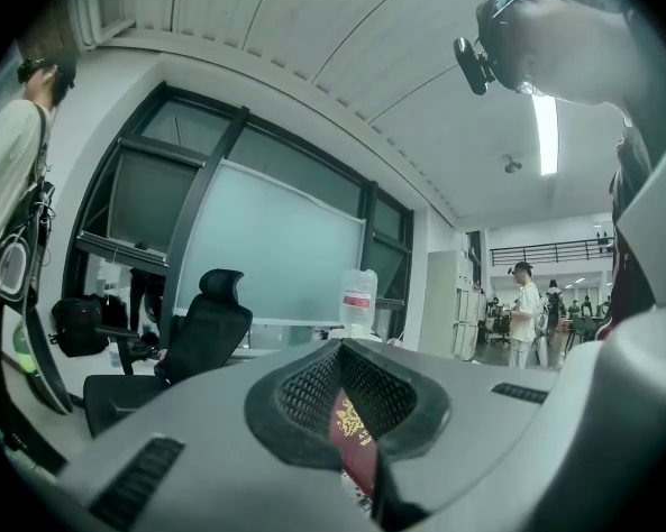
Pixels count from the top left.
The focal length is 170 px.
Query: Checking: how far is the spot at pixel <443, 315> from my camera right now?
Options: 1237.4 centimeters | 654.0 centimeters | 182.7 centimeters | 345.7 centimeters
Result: 182.7 centimeters
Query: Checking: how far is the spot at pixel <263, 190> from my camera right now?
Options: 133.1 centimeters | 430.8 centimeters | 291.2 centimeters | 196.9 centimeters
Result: 133.1 centimeters
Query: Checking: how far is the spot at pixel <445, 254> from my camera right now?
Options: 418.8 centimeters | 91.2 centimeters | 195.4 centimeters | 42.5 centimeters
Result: 195.4 centimeters
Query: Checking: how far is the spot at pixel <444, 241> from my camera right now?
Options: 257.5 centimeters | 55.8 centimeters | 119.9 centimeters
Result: 257.5 centimeters
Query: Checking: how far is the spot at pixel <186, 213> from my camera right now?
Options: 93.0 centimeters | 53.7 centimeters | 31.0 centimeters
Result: 93.0 centimeters
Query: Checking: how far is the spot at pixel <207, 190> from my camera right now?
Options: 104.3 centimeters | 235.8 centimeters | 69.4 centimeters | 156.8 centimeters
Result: 104.3 centimeters
